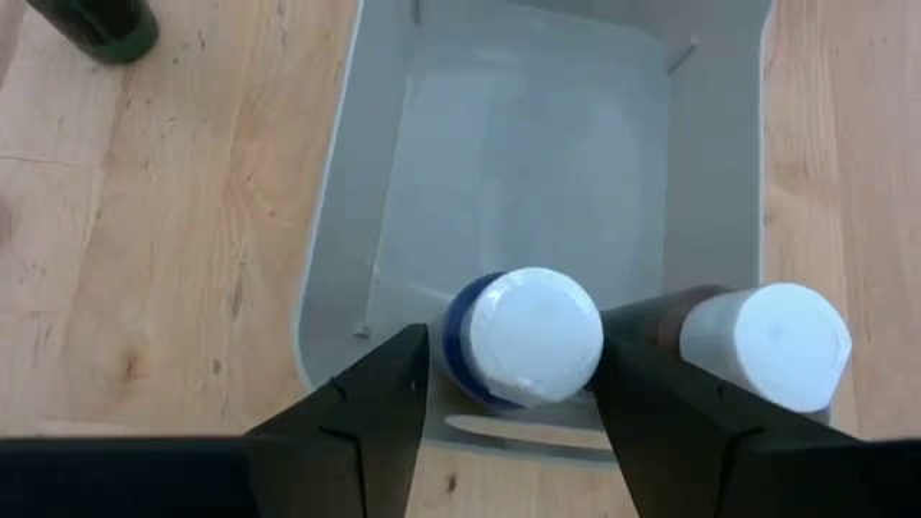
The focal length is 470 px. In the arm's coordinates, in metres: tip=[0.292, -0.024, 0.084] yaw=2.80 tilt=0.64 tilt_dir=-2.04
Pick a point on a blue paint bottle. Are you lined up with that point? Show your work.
Blue paint bottle: pixel (525, 338)
Going straight down, the gripper lands at: (507, 342)
Error right in the picture ≈ -0.001 m
Error up in the picture ≈ -0.001 m
Picture right, in the arm's axes = (cos(yaw), sin(yaw)) = (cos(2.80), sin(2.80)) = (-0.942, 0.335)
Picture up, in the arm's axes = (-sin(yaw), cos(yaw)) = (-0.335, -0.942)
Move = error right · picture right + error up · picture up = -0.001 · (-0.942, 0.335) + (-0.001) · (-0.335, -0.942) = (0.001, 0.001) m
New position = tip + move = (0.292, -0.024) + (0.001, 0.001) = (0.293, -0.023) m
Length of the move = √(0.001² + 0.001²) = 0.001 m
Lined up (within 0.02 m)? 0.001 < 0.02, so yes
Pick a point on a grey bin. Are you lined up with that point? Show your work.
Grey bin: pixel (360, 187)
Going straight down, the gripper lands at: (507, 342)
Error right in the picture ≈ -0.042 m
Error up in the picture ≈ 0.057 m
Picture right, in the arm's axes = (cos(yaw), sin(yaw)) = (cos(2.80), sin(2.80)) = (-0.942, 0.335)
Picture up, in the arm's axes = (-sin(yaw), cos(yaw)) = (-0.335, -0.942)
Move = error right · picture right + error up · picture up = -0.042 · (-0.942, 0.335) + 0.057 · (-0.335, -0.942) = (0.020, -0.068) m
New position = tip + move = (0.292, -0.024) + (0.020, -0.068) = (0.312, -0.092) m
Length of the move = √(0.020² + (-0.068)²) = 0.071 m
Lined up (within 0.02 m)? 0.071 ≥ 0.02, so no
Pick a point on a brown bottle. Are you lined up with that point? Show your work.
Brown bottle: pixel (749, 346)
Going straight down, the gripper lands at: (507, 342)
Error right in the picture ≈ 0.047 m
Error up in the picture ≈ -0.002 m
Picture right, in the arm's axes = (cos(yaw), sin(yaw)) = (cos(2.80), sin(2.80)) = (-0.942, 0.335)
Picture up, in the arm's axes = (-sin(yaw), cos(yaw)) = (-0.335, -0.942)
Move = error right · picture right + error up · picture up = 0.047 · (-0.942, 0.335) + (-0.002) · (-0.335, -0.942) = (-0.044, 0.018) m
New position = tip + move = (0.292, -0.024) + (-0.044, 0.018) = (0.248, -0.006) m
Length of the move = √((-0.044)² + 0.018²) = 0.048 m
Lined up (within 0.02 m)? 0.048 ≥ 0.02, so no
